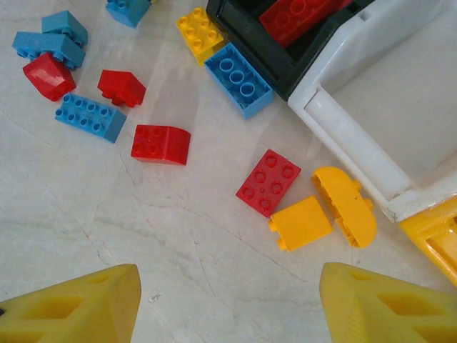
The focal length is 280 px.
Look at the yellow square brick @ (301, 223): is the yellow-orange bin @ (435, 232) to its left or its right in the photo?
right
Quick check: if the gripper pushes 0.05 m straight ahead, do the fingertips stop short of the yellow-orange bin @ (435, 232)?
yes
